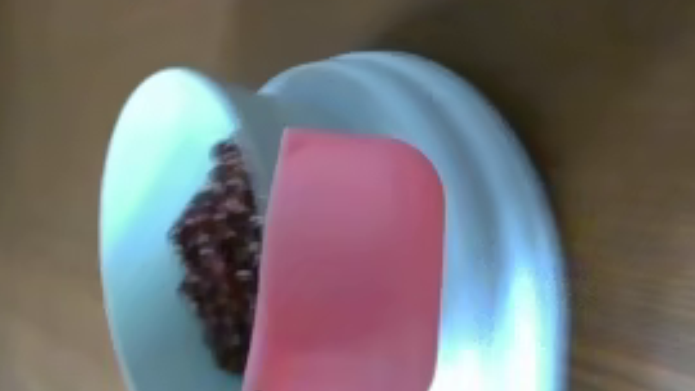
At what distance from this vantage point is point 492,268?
23.0 cm

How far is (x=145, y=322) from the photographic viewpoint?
0.30 m

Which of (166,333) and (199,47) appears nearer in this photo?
(166,333)

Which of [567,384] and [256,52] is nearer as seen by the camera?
[567,384]

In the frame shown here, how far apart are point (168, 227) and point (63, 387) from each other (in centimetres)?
36.5

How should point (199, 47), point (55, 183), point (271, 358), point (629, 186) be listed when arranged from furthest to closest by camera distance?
point (55, 183), point (199, 47), point (629, 186), point (271, 358)

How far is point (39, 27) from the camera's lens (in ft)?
2.05

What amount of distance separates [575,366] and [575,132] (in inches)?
2.63

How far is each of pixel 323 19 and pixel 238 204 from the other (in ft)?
0.29

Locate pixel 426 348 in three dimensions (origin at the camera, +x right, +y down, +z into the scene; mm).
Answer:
(10, 20, 114)

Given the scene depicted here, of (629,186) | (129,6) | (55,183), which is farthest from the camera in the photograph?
(55,183)

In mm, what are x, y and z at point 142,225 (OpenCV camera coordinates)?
(-76, 11, 305)

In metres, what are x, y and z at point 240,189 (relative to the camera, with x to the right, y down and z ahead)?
(-0.038, -0.002, 0.294)

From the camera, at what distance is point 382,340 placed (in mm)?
110

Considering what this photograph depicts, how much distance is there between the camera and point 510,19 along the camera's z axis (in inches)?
10.23

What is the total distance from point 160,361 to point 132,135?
0.266ft

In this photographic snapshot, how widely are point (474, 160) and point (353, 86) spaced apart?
45 millimetres

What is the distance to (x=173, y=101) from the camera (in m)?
0.27

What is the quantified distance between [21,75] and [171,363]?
0.46 metres

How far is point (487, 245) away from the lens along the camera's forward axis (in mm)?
230

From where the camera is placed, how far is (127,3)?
489 millimetres

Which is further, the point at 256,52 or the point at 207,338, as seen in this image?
the point at 256,52

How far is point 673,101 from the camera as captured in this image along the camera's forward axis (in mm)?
220
